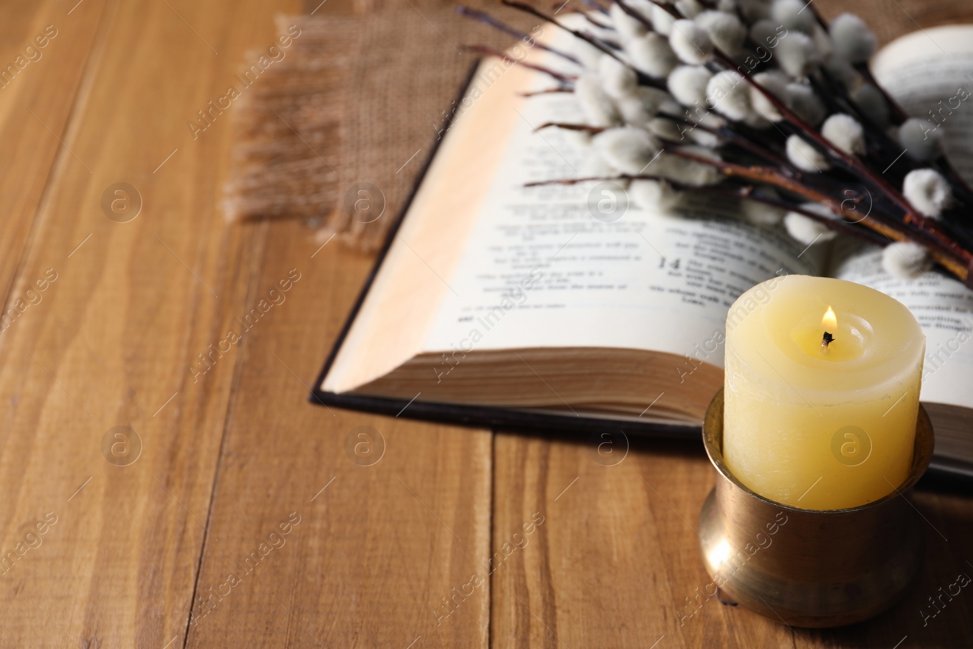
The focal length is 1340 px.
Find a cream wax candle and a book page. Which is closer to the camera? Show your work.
Cream wax candle: pixel (820, 392), depth ≈ 34.4 cm
Book page: pixel (598, 259), depth ≈ 45.2 cm
Comparison: 34.4 < 45.2
Closer: cream wax candle
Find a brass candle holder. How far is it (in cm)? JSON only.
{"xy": [809, 545], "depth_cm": 37.1}
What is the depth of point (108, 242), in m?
0.533
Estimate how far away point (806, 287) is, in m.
0.362
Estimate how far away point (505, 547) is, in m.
0.420
